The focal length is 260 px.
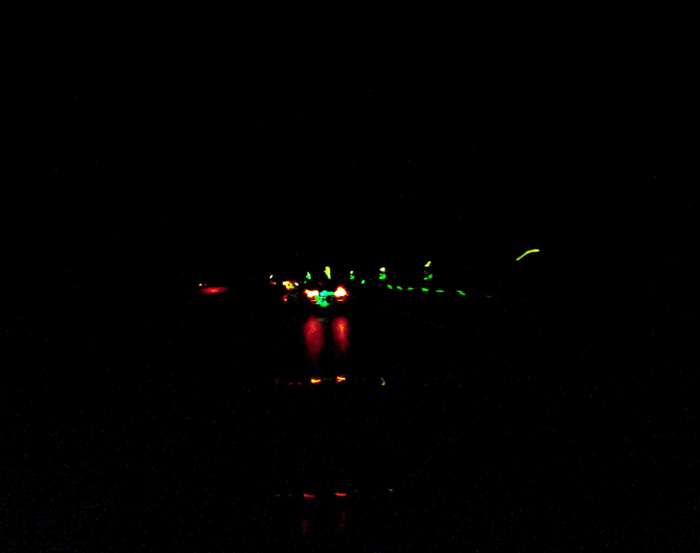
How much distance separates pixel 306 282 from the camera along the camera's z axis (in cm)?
4604

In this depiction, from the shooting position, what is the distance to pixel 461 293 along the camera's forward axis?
12.6 meters

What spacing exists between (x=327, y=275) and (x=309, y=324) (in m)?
29.9

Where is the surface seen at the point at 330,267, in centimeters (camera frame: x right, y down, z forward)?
(-365, -103, 3936)

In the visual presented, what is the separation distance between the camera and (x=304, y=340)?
705 cm

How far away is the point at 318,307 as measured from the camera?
10.9 metres

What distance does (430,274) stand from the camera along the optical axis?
1690 centimetres

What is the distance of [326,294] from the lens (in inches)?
436

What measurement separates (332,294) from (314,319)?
1.24 meters

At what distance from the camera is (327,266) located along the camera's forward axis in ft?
129

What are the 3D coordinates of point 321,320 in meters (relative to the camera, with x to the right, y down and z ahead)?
(-1.37, 1.85, 10.66)

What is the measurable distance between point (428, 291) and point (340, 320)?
7.68m

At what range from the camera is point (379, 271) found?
81.0ft

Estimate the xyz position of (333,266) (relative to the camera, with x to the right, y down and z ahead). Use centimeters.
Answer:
(-319, -128, 3934)

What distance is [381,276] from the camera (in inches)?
973
